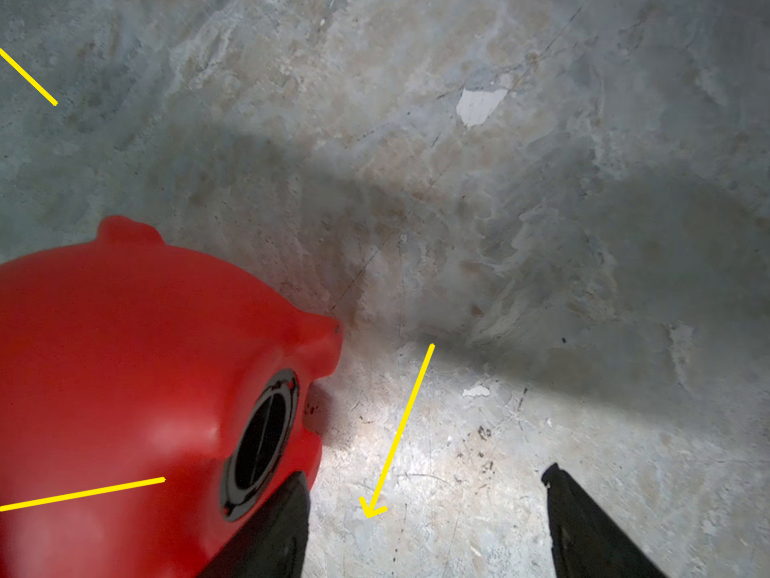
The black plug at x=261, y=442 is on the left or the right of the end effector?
left
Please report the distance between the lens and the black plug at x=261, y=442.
approximately 10.9 cm
